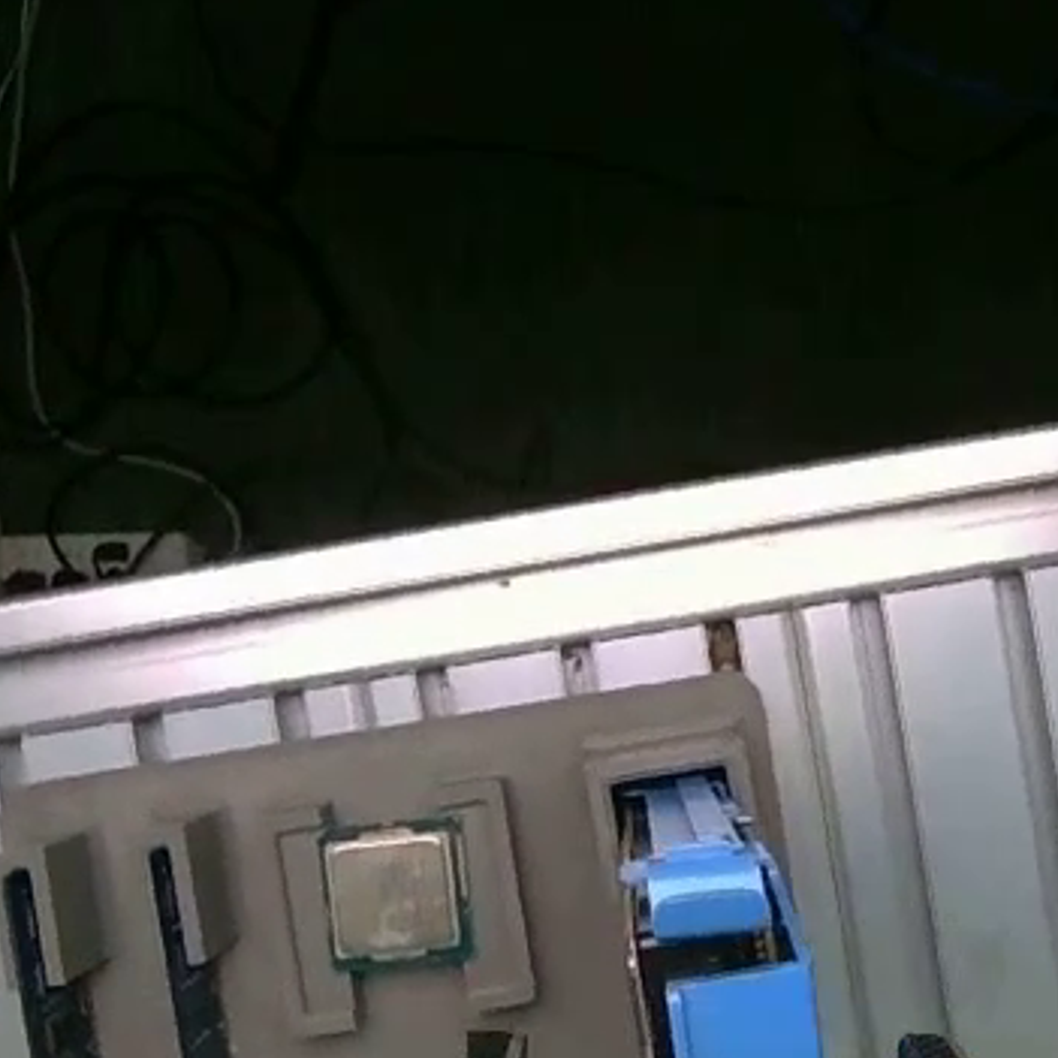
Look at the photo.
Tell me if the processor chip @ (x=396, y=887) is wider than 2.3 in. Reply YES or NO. NO
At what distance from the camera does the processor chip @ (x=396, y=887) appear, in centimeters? 30.5 cm
